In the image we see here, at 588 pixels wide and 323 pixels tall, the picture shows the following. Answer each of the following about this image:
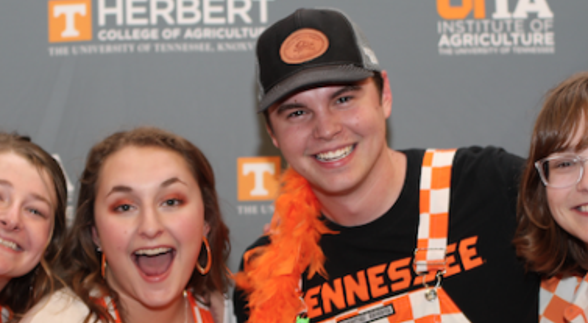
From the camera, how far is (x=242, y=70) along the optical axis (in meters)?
2.67

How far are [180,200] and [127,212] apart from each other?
132 millimetres

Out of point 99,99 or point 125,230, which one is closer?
point 125,230

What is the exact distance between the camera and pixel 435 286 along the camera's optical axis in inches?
69.7

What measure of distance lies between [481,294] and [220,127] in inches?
47.6

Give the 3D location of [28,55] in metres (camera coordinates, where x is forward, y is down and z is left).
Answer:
(2.61, -0.37, 0.93)

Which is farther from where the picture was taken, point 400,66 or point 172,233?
point 400,66

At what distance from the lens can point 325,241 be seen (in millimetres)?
1925

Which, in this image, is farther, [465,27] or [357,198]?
[465,27]

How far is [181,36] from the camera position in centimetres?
265

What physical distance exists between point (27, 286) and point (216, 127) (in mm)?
926

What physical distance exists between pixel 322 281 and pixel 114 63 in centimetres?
121

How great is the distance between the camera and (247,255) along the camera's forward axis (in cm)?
203

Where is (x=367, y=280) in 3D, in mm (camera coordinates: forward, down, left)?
(1822, 292, -179)

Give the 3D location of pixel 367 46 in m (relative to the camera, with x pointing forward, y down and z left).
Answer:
(1.91, -0.29, -0.18)

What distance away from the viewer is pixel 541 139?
1.62 m

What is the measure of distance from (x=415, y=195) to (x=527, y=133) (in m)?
1.01

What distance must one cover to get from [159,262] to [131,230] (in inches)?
4.7

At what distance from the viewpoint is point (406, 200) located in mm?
1852

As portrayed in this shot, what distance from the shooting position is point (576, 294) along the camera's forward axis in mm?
1714

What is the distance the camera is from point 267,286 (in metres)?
1.87
